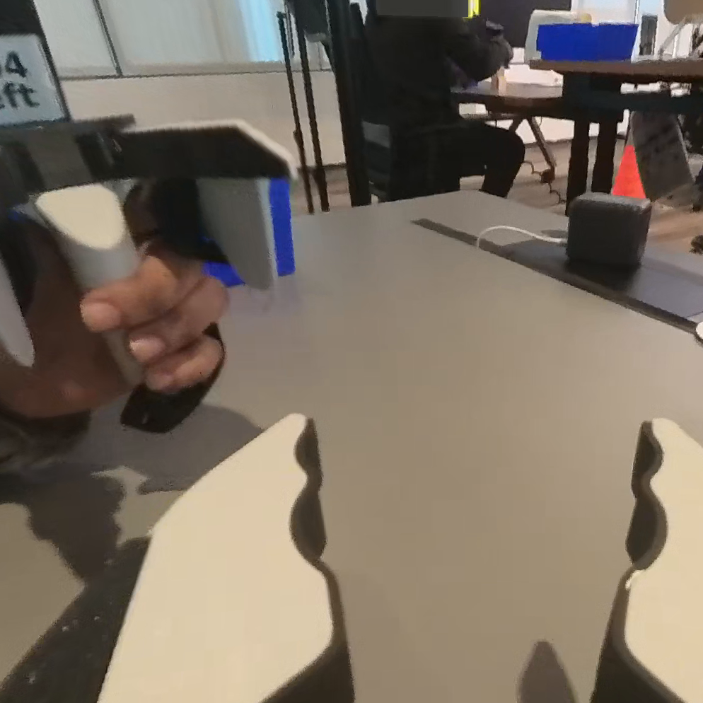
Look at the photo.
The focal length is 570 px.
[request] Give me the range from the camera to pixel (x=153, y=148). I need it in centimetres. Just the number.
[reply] 23.9
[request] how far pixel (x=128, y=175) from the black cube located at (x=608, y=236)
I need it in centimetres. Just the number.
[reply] 45.6
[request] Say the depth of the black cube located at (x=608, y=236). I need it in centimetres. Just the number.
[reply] 55.8
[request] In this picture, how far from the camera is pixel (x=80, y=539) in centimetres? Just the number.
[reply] 29.2
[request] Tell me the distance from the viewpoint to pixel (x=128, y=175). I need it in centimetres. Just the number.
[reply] 25.8
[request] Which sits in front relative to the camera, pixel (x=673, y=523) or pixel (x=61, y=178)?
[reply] pixel (x=673, y=523)
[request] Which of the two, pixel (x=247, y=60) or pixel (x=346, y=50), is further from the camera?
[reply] pixel (x=247, y=60)
